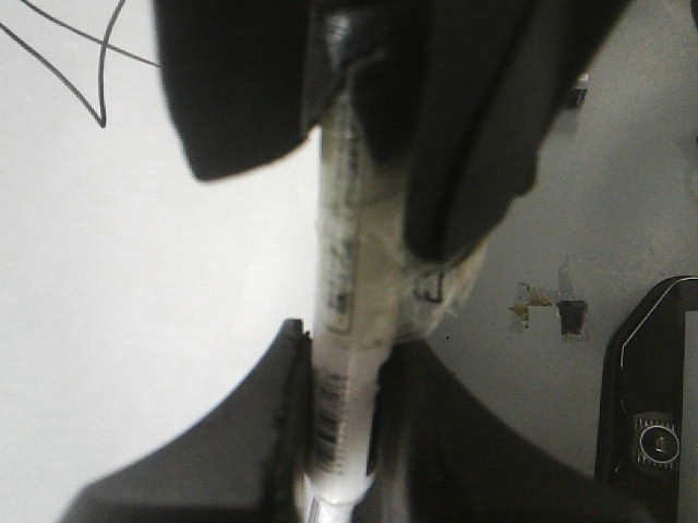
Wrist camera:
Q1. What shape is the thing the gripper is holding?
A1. It is long and thin, like a cylinder.

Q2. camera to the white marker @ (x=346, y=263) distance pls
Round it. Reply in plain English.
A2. In this image, the depth of the white marker @ (x=346, y=263) is roughly 0.08m.

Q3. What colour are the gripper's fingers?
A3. Black

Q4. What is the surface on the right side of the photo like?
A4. It is a plain grey surface with some scraps of tape stuck to it.

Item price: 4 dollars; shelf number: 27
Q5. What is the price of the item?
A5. 4 dollars

